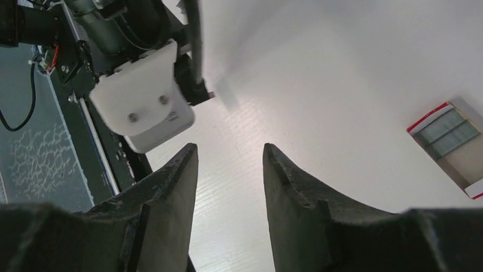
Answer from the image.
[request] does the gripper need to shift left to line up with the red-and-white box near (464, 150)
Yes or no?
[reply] no
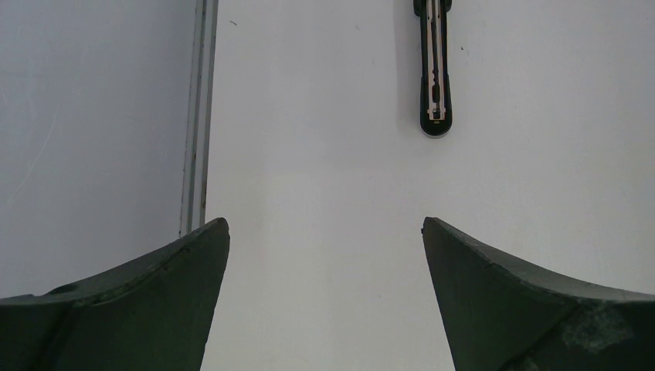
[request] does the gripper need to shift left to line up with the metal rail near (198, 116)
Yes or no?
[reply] yes
